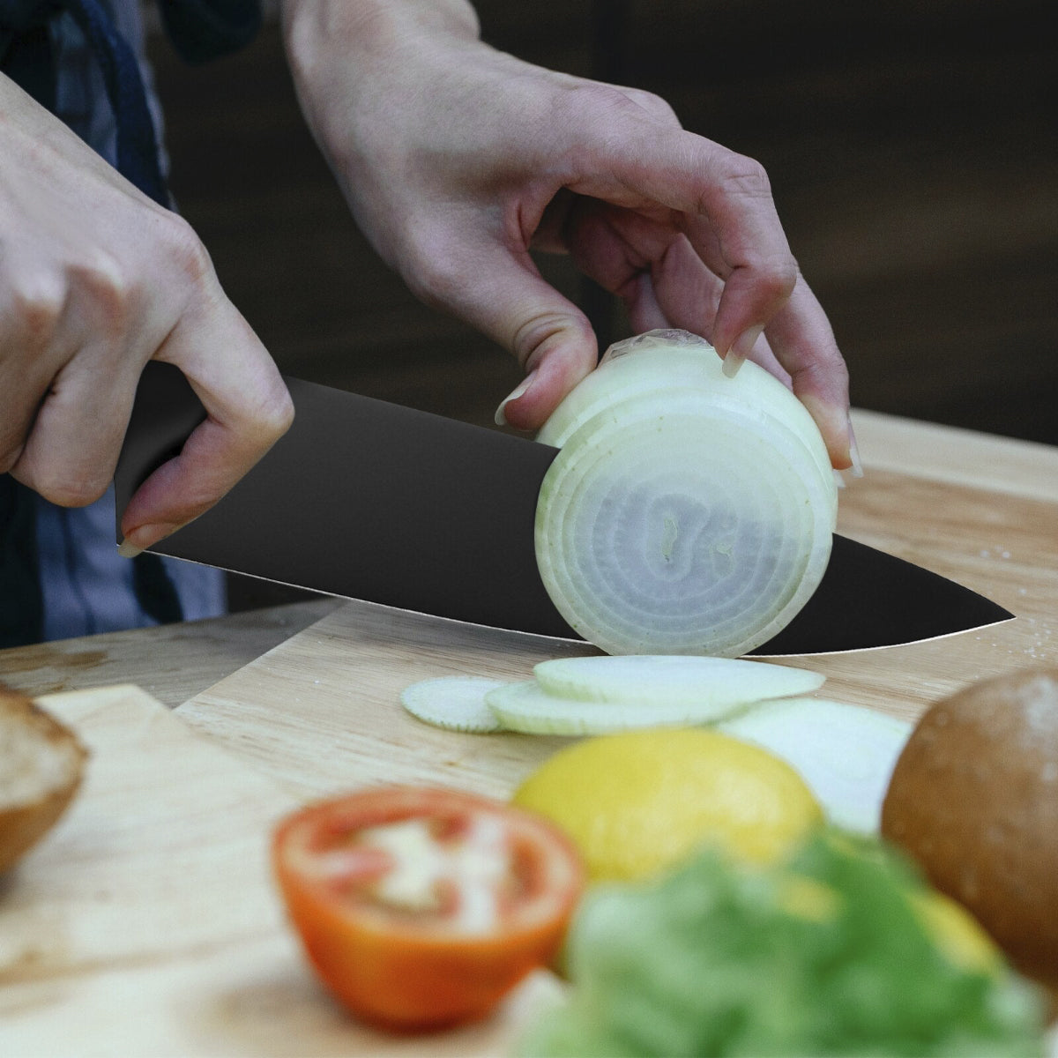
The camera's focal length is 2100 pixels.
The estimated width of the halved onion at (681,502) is 0.079 m.
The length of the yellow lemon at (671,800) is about 0.060 m.
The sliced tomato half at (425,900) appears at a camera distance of 0.368 m.
